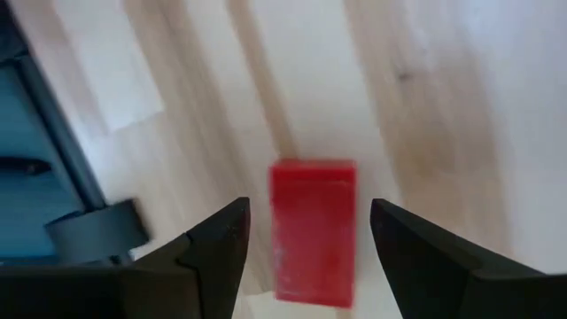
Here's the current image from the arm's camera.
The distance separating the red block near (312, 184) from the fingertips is 1.1 cm.
